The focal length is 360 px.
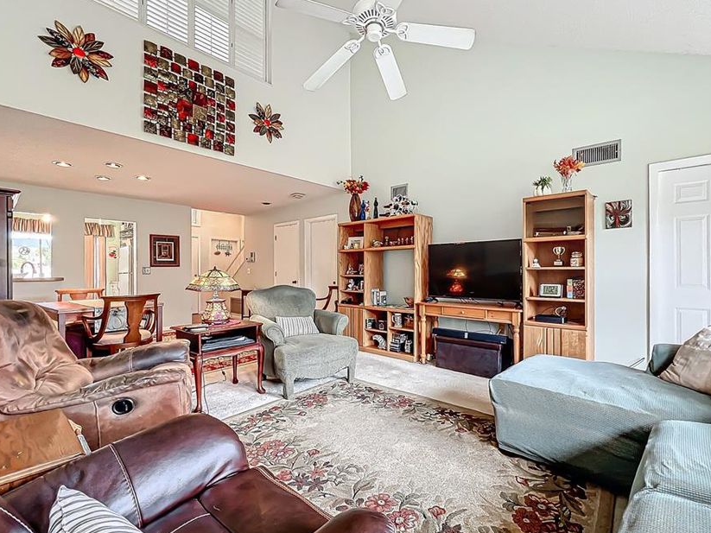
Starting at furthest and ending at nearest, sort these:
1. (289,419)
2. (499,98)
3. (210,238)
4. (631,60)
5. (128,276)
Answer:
(210,238), (128,276), (499,98), (631,60), (289,419)

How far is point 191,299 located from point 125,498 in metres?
6.50

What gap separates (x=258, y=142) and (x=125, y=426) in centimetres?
358

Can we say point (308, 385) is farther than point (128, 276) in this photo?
No

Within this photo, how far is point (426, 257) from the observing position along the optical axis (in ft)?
15.1

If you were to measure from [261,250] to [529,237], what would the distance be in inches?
218

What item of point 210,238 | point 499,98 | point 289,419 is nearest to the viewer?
point 289,419

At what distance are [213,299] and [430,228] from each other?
9.11 feet

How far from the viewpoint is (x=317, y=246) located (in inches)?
253

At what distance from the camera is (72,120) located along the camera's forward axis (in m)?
3.24

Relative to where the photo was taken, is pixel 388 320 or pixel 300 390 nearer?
pixel 300 390

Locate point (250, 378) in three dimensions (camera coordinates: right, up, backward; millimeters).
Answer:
(-1066, -1161, -3766)

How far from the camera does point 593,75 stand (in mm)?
3423

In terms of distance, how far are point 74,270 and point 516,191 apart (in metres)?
6.44

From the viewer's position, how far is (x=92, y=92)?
3.36 meters

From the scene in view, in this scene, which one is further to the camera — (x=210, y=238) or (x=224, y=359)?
(x=210, y=238)

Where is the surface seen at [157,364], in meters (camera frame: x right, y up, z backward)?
(-1.21, -0.61, -2.29)

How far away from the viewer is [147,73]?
370 cm

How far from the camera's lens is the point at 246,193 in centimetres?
592

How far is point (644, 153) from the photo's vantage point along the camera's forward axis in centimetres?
316

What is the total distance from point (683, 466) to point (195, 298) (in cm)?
751

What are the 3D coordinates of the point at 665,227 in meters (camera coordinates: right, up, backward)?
(2.82, 0.35, -3.09)

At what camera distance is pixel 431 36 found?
2.17 meters
